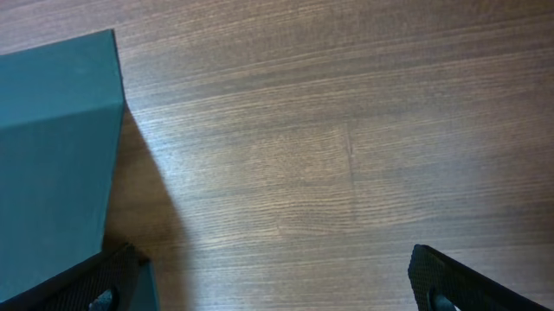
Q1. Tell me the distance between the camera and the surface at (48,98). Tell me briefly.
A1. Roughly 29.6 cm.

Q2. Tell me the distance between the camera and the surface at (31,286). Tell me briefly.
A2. Roughly 21.7 cm.

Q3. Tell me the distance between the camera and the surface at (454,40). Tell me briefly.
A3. Roughly 25.4 cm.

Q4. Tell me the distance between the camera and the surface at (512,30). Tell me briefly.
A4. Roughly 24.8 cm.

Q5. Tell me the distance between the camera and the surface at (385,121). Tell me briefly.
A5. Roughly 26.2 cm.

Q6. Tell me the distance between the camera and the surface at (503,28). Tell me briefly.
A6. Roughly 24.9 cm.

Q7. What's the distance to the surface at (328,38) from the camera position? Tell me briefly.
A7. About 26.6 cm.

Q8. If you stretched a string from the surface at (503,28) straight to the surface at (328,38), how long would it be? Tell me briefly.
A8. About 15.5 cm.

